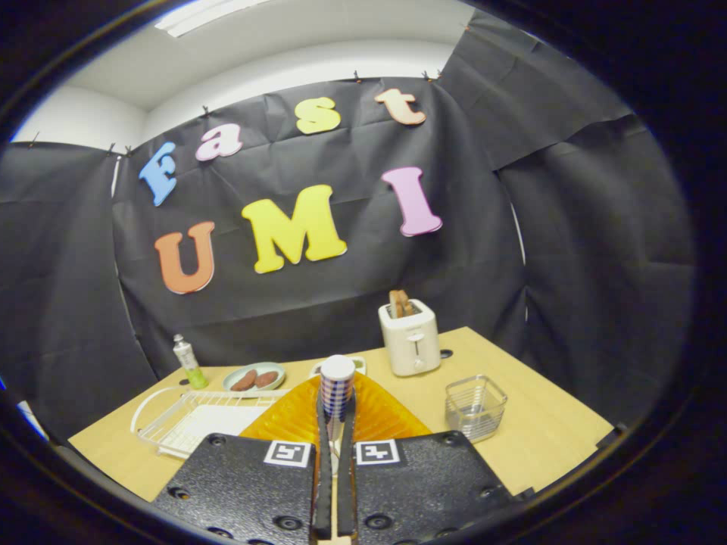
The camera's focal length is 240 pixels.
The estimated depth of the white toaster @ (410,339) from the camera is 21 in.
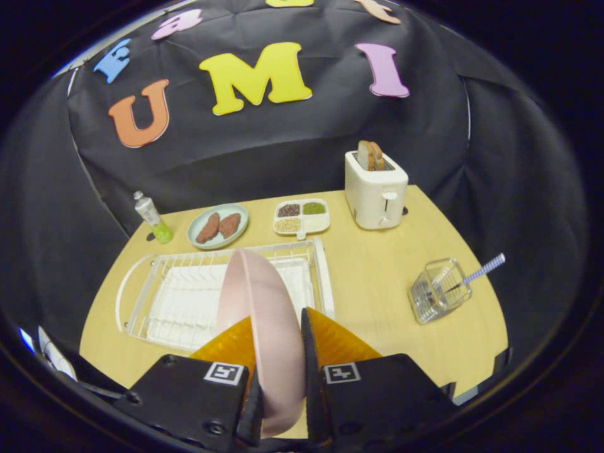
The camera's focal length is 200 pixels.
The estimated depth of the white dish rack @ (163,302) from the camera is 15 in.
